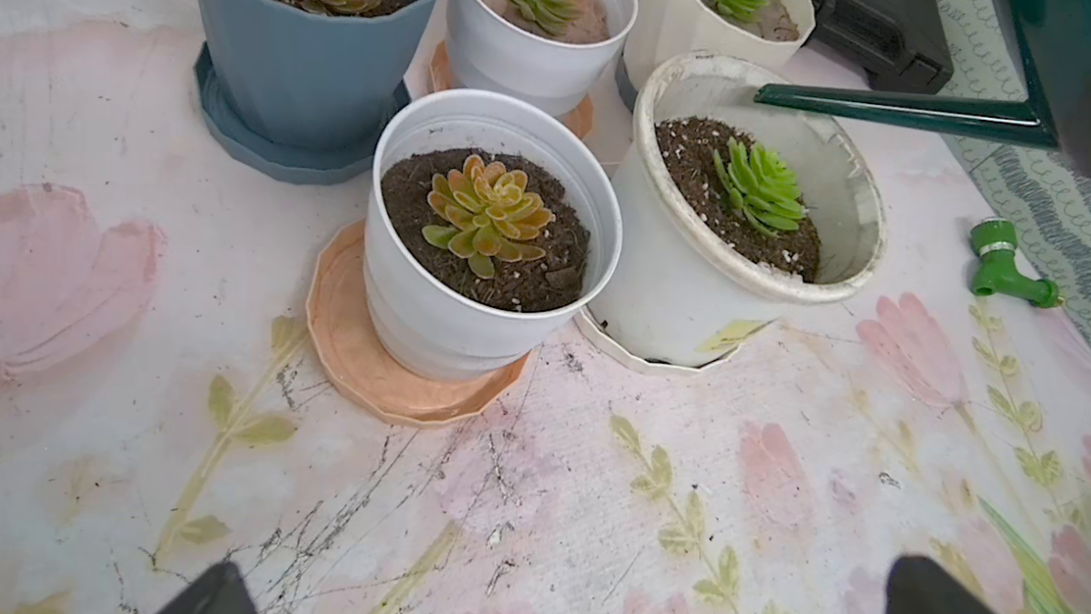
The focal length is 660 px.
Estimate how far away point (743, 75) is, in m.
0.435
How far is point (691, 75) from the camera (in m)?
0.412
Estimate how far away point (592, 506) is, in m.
0.387
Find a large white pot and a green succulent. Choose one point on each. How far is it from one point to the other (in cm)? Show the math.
Large white pot: pixel (690, 297), depth ≈ 37.2 cm
Green succulent: pixel (762, 182), depth ≈ 40.1 cm
Offset in the image plane ≈ 7.9 cm
Depth offset = 40.1 - 37.2 = 2.9 cm
Total distance = sqrt(offset in the image plane^2 + depth offset^2) = sqrt(7.9^2 + 2.9^2) = 8.4 cm
